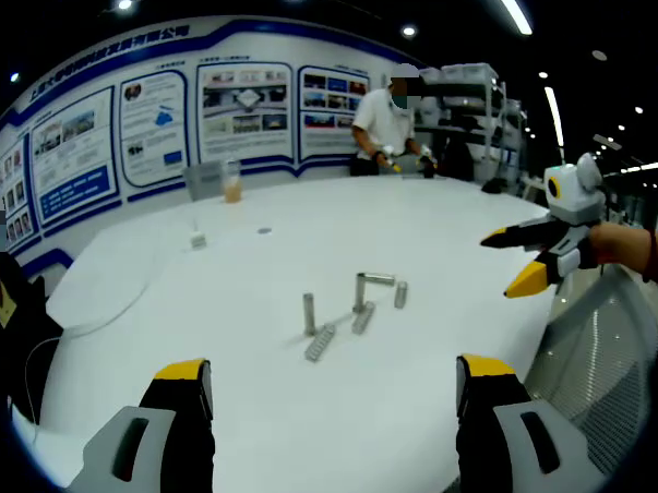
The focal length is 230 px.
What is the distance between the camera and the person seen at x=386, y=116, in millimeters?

1404 mm

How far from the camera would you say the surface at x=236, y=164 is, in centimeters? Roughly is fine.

83 cm

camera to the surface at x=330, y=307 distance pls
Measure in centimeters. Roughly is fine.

32 cm

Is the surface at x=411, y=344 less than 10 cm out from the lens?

no

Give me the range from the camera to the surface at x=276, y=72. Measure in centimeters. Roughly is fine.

178 cm

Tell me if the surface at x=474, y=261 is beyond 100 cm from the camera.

no

